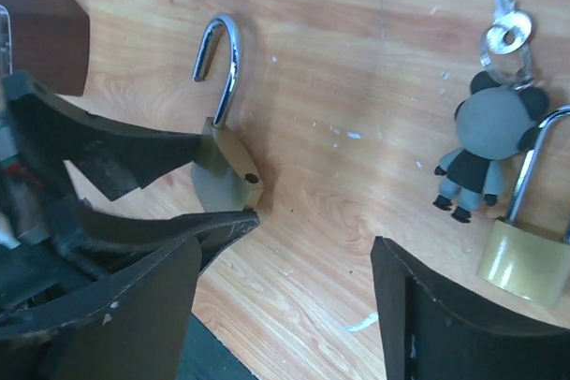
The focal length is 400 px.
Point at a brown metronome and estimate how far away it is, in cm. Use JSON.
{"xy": [21, 12], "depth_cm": 35.8}
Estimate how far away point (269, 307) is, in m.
0.286
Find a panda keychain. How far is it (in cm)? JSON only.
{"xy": [500, 114], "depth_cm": 14.3}
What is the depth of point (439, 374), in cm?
7.3
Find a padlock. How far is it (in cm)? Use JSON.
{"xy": [527, 255], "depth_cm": 14.9}
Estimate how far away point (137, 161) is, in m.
0.251
